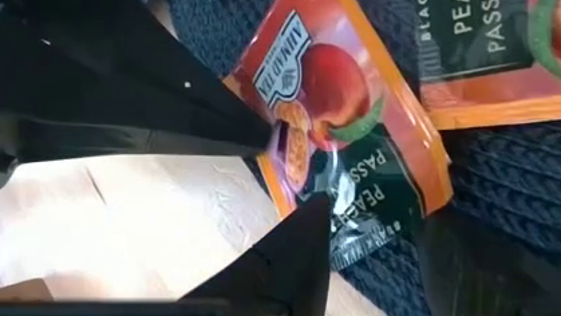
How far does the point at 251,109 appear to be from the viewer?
0.482 feet

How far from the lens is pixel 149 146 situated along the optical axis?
0.455 feet

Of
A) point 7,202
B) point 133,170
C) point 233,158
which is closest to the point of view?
point 233,158

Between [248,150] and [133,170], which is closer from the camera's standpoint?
[248,150]

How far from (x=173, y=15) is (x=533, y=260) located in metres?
0.158

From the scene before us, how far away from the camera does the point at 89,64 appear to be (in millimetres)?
120

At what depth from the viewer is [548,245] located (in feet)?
0.283

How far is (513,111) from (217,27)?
108mm

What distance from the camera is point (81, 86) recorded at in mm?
118

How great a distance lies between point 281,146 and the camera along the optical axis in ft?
0.454

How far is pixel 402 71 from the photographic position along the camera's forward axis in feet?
0.352

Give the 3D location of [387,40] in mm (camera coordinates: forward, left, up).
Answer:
(110, -28, 31)

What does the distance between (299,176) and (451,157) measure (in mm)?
49

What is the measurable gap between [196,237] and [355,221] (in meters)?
0.089

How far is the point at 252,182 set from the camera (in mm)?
157

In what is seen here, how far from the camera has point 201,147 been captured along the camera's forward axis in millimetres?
140

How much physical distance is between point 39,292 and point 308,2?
28.5cm

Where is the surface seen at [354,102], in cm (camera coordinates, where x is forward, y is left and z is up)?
(11.3, -2.0, 1.5)

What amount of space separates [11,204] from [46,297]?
94 mm

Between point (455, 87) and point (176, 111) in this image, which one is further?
point (176, 111)

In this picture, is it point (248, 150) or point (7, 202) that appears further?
point (7, 202)

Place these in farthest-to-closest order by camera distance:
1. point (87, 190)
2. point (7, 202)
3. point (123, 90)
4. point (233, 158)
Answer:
point (7, 202)
point (87, 190)
point (233, 158)
point (123, 90)

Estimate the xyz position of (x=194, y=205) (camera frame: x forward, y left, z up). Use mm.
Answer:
(185, 34, -19)
